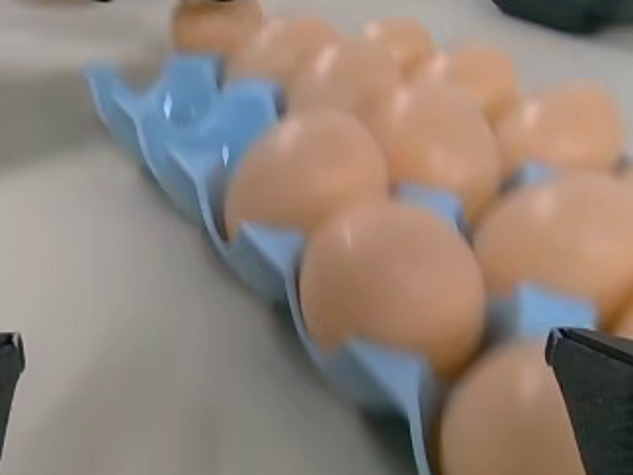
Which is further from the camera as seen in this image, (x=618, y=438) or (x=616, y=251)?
(x=616, y=251)

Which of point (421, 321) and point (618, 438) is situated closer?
point (618, 438)

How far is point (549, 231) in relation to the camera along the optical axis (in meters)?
0.199

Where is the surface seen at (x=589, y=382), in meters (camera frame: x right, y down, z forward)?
(0.033, 0.018, 0.095)

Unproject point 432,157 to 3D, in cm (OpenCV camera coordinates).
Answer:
(3.3, -2.3, 23.0)

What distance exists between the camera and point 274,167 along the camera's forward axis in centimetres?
20.7

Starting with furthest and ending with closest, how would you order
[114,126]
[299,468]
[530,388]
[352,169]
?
[114,126], [352,169], [299,468], [530,388]

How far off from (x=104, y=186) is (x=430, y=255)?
0.487ft

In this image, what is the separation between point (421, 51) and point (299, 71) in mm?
63

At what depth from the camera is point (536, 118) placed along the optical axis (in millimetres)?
265

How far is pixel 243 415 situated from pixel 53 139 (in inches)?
6.67

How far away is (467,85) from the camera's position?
0.962ft

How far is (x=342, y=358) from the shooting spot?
0.574 ft

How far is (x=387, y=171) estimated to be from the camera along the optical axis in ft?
0.749

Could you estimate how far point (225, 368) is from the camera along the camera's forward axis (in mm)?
205

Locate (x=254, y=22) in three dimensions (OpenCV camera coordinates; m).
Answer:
(-0.028, -0.097, 0.355)

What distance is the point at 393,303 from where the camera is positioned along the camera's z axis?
0.564 ft

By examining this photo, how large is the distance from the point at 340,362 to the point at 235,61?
16.3 cm

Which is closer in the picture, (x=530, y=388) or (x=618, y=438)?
(x=618, y=438)

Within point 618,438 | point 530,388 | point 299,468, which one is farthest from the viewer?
point 299,468

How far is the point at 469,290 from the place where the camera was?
18.0cm

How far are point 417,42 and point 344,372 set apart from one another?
0.598 feet

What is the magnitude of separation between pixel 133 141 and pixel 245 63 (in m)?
0.052
